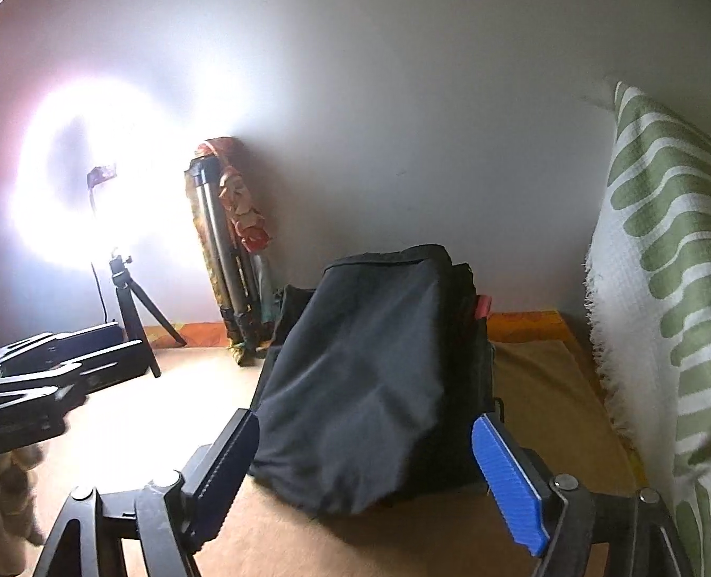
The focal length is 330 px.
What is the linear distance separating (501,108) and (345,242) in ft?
1.002

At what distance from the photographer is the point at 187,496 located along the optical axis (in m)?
0.060

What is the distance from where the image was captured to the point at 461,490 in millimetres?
264

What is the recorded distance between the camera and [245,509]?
0.870 feet

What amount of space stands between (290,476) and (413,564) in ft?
0.491

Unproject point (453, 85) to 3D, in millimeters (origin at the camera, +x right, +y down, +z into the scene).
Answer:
(127, -275, 364)

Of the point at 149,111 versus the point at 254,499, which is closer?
the point at 254,499

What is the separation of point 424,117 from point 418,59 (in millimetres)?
87

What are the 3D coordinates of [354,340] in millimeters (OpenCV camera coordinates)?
(-1, 45, 285)

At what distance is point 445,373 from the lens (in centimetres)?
19.8

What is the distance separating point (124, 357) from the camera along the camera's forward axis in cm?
13.7

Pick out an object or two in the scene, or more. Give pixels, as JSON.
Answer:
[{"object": "green-and-white woven pillow", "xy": [688, 301]}]

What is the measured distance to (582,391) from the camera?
0.337 m

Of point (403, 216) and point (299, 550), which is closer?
point (299, 550)

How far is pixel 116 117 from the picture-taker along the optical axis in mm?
389

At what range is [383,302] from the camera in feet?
0.993

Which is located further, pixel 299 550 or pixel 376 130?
pixel 376 130

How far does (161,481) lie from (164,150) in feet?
1.702
